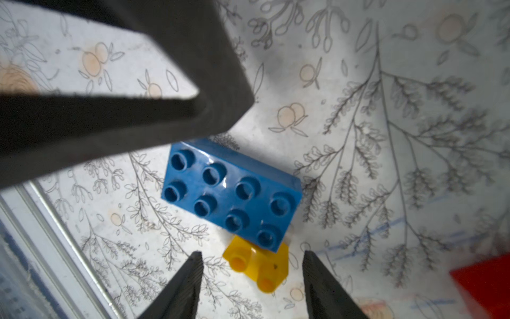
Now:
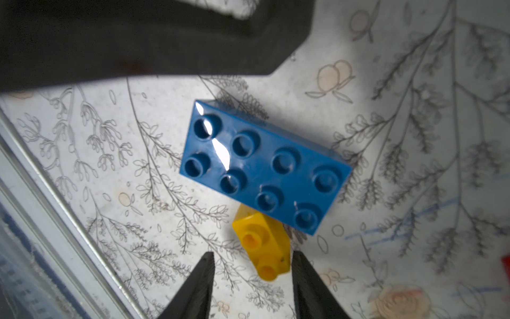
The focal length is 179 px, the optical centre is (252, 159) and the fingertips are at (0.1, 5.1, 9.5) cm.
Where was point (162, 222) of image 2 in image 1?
[150, 241]
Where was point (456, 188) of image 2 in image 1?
[401, 209]
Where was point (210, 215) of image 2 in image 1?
[192, 234]
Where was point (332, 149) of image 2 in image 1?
[294, 175]
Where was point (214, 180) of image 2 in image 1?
[190, 205]
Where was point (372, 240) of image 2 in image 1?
[336, 256]
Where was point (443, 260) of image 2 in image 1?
[400, 274]
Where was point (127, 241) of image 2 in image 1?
[117, 259]
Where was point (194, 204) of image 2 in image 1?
[178, 223]
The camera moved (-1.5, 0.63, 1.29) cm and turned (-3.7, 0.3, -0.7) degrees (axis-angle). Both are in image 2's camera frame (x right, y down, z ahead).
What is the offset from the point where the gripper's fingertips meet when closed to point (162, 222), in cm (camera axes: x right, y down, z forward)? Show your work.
Same point in image 1: (150, 241)
Lens distortion: small, but non-square pixels can throw off triangulation
Depth by eye ≈ 11.4 cm
Right of the camera ≈ -5.7 cm
Down from the camera ≈ 3.8 cm
Offset = (right, down, depth) - fingertips = (-5.7, 3.8, 11.4) - (0.1, 5.1, 9.5) = (-5.8, -1.3, 1.9) cm
Between the fingers? no
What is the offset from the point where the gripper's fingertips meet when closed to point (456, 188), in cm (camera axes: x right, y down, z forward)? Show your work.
Same point in image 1: (401, 209)
Lens distortion: small
Without the rotation = (401, 209) rotated by (3.7, -0.3, 0.7) degrees = (397, 198)
Disparity in x = 397 - 456 = -59 px
Pixels from centre = 397 - 252 = 145 px
Depth = (focal length · move right - pixels from centre · move ahead) / disparity = (179 · (-1.5) - 145 · 1.29) / (-59) = (-268.5 - 187.05) / (-59) = -455.55 / (-59) = 7.7 cm
Right of the camera = (x - centre x) · depth / focal length = (456 - 252) · 7.7 / 179 = 8.8 cm
Down from the camera = (y - centre y) · depth / focal length = (188 - 159) · 7.7 / 179 = 1.2 cm
Offset = (right, down, depth) - fingertips = (8.8, 1.2, 7.7) - (0.1, 5.1, 9.5) = (8.7, -3.9, -1.8) cm
Between the fingers? no
